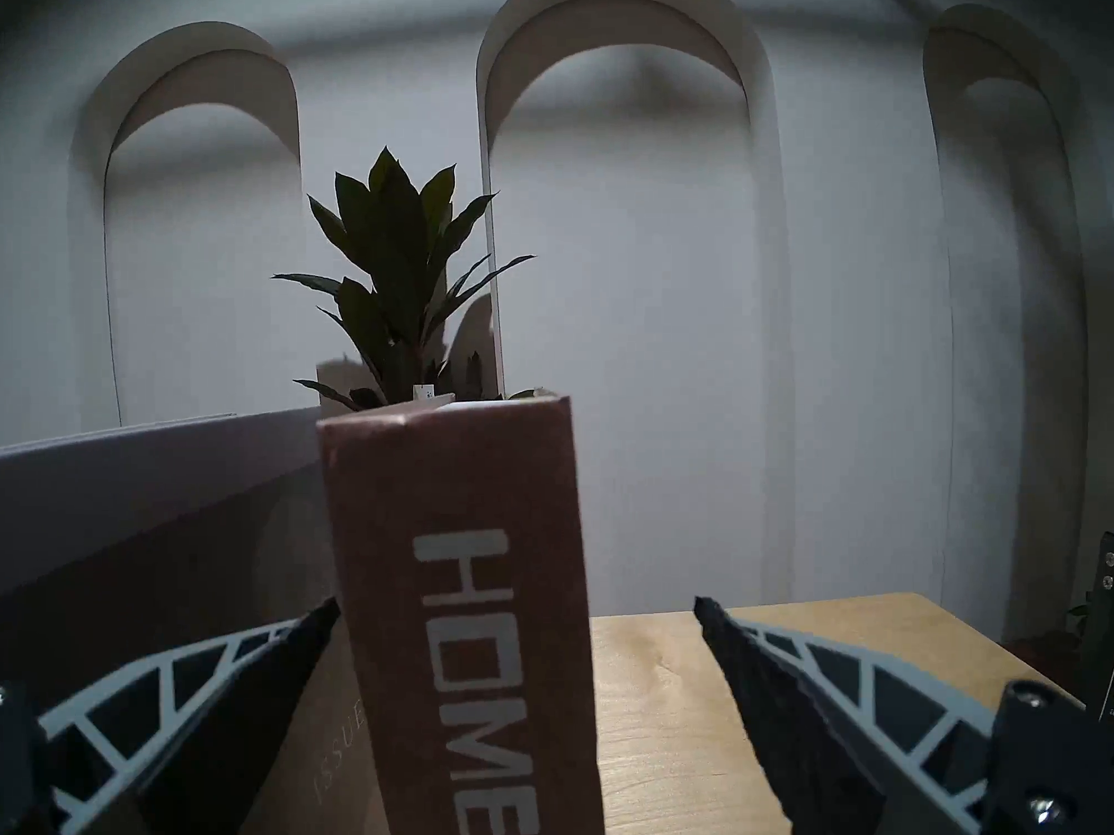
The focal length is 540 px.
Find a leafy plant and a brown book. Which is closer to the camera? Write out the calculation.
Leafy plant: at (396, 228), depth ~ 109.5 cm
Brown book: at (456, 527), depth ~ 8.4 cm
Comparison: 8.4 < 109.5
Closer to the camera: brown book
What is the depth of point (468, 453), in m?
0.082
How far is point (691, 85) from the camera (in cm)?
147.2
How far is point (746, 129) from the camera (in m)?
1.485
